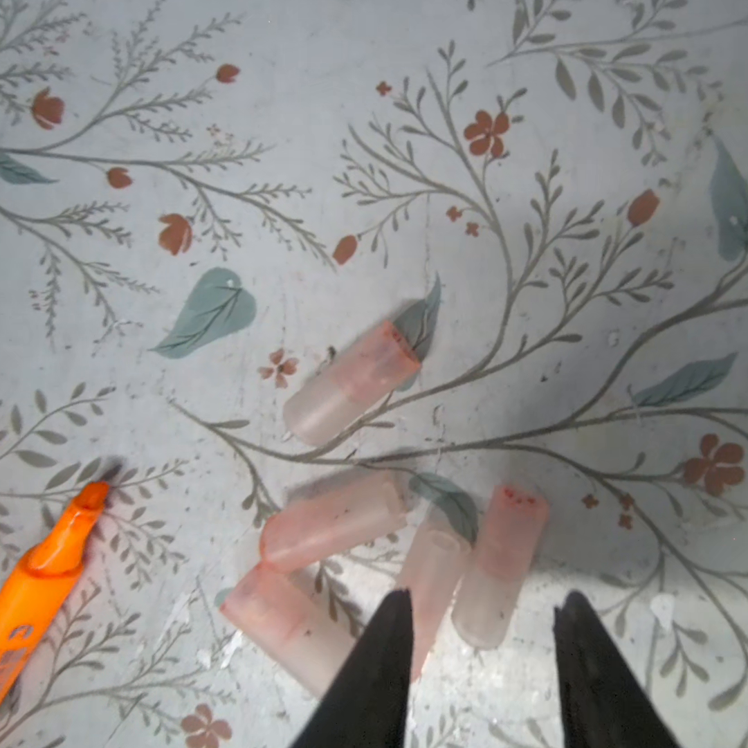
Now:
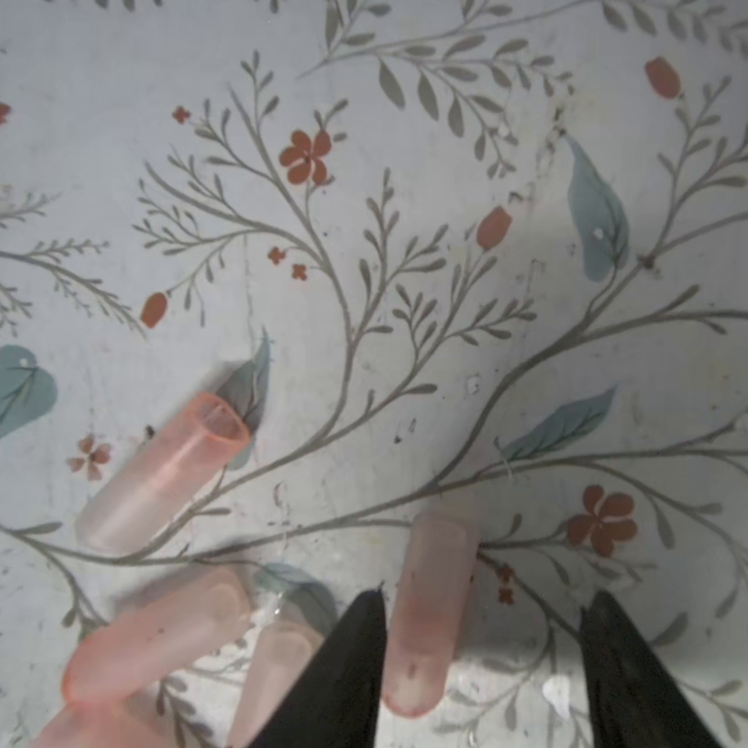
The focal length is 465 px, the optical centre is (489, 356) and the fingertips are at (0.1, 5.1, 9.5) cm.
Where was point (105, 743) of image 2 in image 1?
[281, 605]
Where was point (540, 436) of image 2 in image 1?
[668, 387]
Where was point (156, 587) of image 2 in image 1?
[325, 483]
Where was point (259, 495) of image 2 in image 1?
[420, 414]
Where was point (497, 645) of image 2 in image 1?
[614, 562]
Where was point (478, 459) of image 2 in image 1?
[612, 402]
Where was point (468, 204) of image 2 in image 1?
[623, 185]
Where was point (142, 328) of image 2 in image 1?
[333, 264]
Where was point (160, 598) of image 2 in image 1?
[328, 493]
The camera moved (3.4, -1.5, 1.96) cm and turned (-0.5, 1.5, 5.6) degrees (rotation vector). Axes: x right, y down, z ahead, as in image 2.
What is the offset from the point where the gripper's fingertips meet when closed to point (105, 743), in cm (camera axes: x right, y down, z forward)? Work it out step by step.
Match in image 1: (281, 605)
Lens distortion: small
With the camera's turn undone = (281, 605) rotated by (0.5, -1.5, -5.6) degrees = (293, 622)
Parallax in x = 293 - 105 = 188 px
Pixels from centre = 293 - 489 = -196 px
Depth = (focal length * move right - pixels from centre * move ahead) / parallax = (465 * 3.4 - (-196) * 1.96) / 188 = (1581 - (-384.16)) / 188 = 1965.16 / 188 = 10.5 cm
Right of the camera: about -8.7 cm
Down from the camera: about 8.2 cm
From the fingertips = (right, down, depth) - fingertips = (-8.7, 8.2, 10.5) - (0.1, 5.1, 9.5) = (-8.8, 3.1, 1.0) cm
Between the fingers? no
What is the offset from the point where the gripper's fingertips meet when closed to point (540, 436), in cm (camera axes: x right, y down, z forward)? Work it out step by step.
Match in image 1: (668, 387)
Lens distortion: small
With the camera's turn undone = (668, 387) rotated by (0.5, -1.5, -5.6) degrees = (656, 366)
Parallax in x = 656 - 540 = 116 px
Pixels from centre = 656 - 489 = 167 px
Depth = (focal length * move right - pixels from centre * move ahead) / parallax = (465 * 3.4 - 167 * 1.96) / 116 = (1581 - 327.32) / 116 = 1253.68 / 116 = 10.8 cm
Right of the camera: about 1.2 cm
Down from the camera: about 1.7 cm
From the fingertips = (right, down, depth) - fingertips = (1.2, 1.7, 10.8) - (0.1, 5.1, 9.5) = (1.1, -3.4, 1.3) cm
Between the fingers? no
